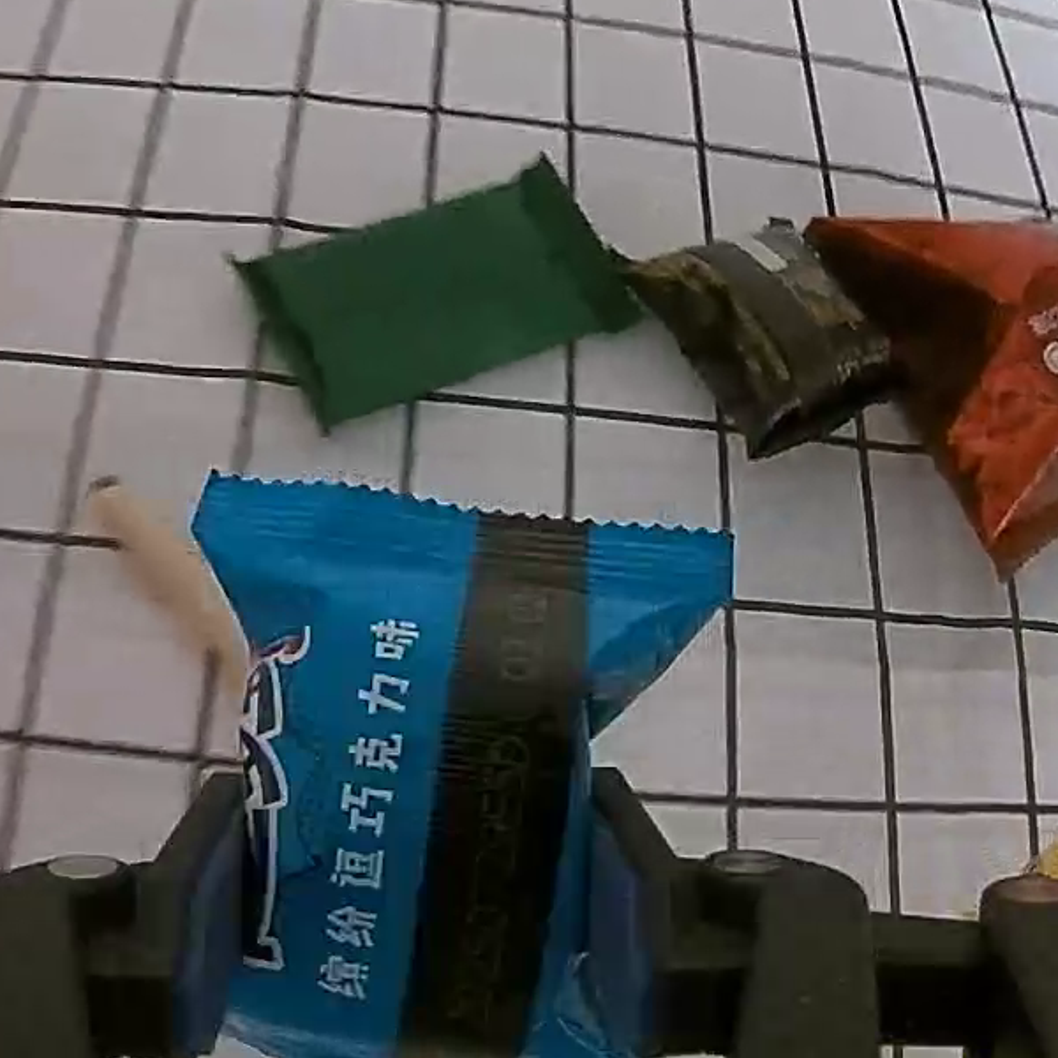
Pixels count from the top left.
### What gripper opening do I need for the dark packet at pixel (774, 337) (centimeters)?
4.0 centimeters

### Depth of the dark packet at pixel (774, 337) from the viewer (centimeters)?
29.1 centimeters

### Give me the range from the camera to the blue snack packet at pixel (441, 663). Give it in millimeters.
128 millimeters

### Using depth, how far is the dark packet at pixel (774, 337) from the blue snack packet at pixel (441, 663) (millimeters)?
188 millimeters

